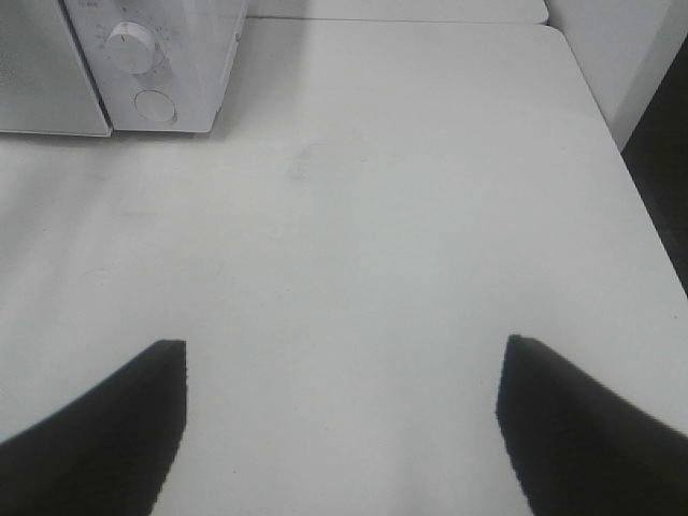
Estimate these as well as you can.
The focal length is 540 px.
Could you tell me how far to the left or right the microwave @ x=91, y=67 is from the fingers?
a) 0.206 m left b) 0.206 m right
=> a
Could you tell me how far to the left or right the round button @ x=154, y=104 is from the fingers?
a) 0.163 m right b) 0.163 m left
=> b
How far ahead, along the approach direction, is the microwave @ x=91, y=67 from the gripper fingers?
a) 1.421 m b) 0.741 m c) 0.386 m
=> c
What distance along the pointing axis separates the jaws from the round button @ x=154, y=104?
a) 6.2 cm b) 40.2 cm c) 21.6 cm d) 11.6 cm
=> b
